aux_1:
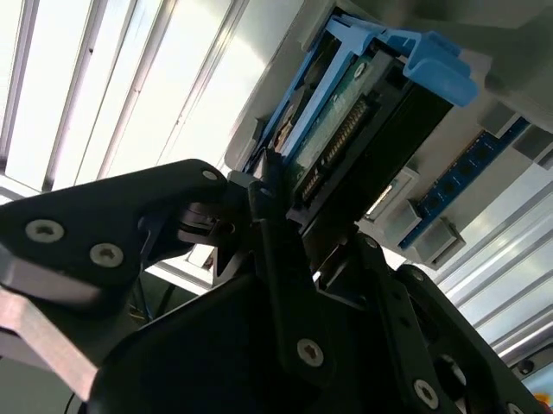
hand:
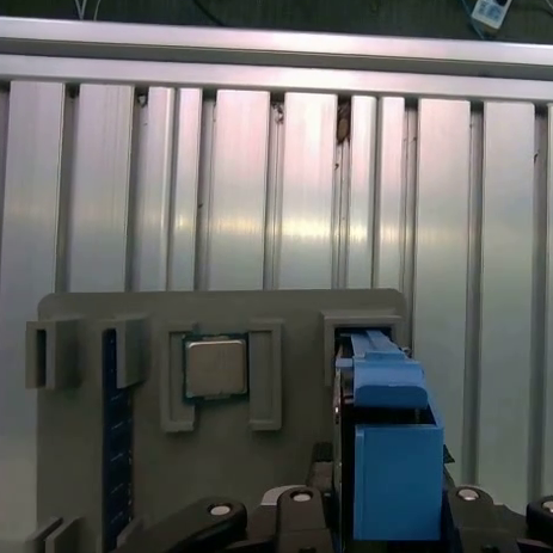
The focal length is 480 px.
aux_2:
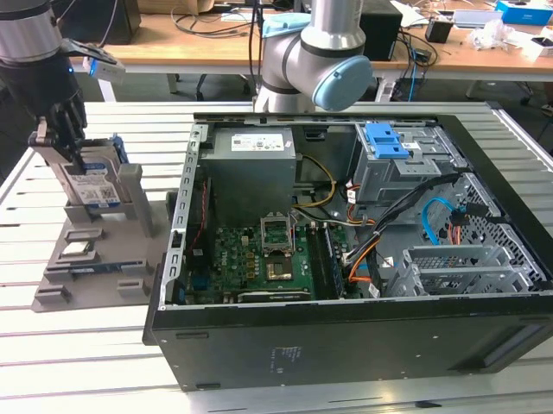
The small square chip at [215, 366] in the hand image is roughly 0.03 m across.
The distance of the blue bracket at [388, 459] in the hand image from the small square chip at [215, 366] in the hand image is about 0.17 m.
